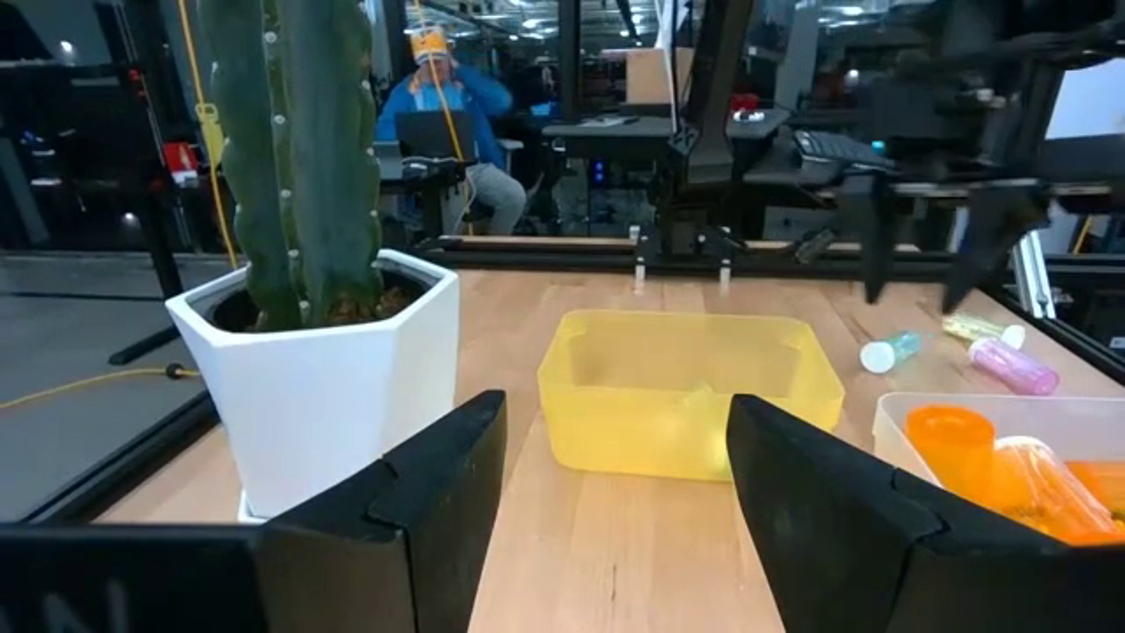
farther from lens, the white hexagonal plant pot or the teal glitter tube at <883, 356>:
the teal glitter tube
